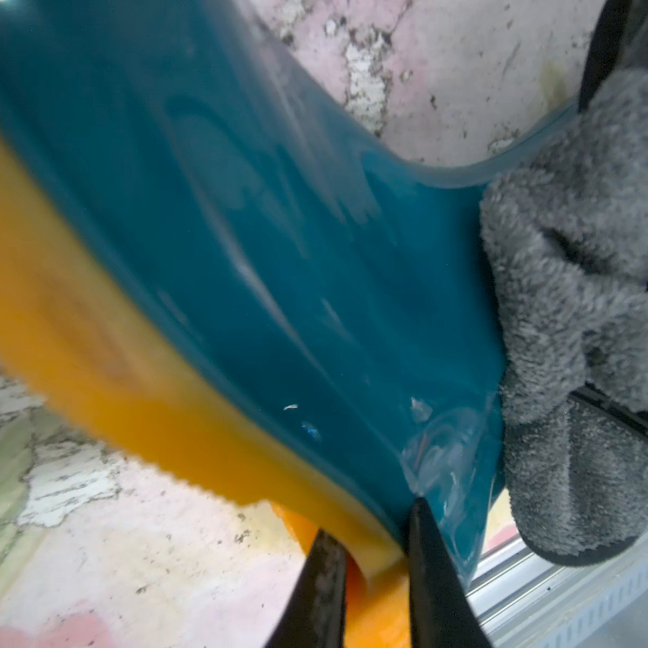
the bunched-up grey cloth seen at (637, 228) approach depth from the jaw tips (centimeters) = 1.9
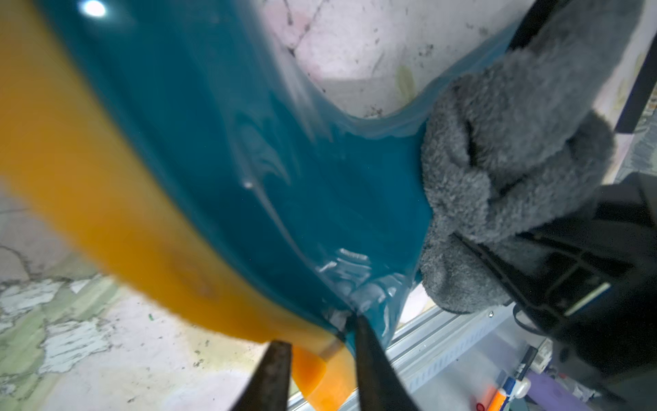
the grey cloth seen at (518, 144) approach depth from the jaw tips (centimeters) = 1.8
